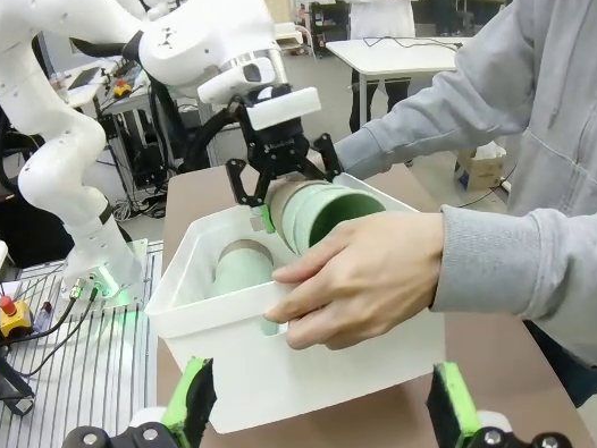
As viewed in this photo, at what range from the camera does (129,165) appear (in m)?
2.39

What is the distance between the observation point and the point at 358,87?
1.98m

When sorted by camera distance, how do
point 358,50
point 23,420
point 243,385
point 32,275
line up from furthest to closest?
point 358,50
point 32,275
point 23,420
point 243,385

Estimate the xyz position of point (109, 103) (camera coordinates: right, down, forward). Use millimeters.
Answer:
(-1077, -699, 2097)

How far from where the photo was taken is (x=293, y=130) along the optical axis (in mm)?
493

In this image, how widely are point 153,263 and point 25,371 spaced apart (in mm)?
431

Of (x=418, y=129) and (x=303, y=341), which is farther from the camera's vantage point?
(x=418, y=129)

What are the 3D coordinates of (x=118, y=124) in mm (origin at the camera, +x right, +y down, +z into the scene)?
(-1071, -606, 2228)

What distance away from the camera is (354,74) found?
199.2 centimetres

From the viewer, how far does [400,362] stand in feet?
1.27

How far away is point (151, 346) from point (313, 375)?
0.55 m

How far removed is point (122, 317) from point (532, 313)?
85.7 centimetres

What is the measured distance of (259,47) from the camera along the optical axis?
0.46 meters

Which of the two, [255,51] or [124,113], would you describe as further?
[124,113]

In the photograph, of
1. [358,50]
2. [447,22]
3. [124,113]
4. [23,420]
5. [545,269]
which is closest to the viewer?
[545,269]

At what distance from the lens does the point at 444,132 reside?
614mm

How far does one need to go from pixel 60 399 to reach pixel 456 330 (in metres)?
0.78

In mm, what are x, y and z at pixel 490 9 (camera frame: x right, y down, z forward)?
(3325, -3758, 5859)

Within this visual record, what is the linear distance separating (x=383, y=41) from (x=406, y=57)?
1.098ft

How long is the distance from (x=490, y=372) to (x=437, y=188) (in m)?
2.06

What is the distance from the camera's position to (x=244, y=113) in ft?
1.57

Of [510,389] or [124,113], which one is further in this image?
[124,113]

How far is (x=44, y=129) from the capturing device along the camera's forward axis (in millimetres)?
689
